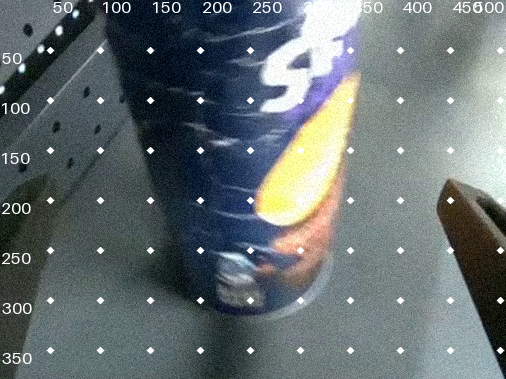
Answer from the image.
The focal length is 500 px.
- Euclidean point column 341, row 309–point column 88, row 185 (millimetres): 136
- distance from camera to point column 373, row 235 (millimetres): 230
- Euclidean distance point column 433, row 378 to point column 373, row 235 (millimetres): 67
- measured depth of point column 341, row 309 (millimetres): 206
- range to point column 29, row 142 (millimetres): 203
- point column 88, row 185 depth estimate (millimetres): 246
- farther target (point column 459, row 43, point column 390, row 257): point column 459, row 43
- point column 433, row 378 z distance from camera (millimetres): 188
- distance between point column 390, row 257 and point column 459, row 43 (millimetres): 172
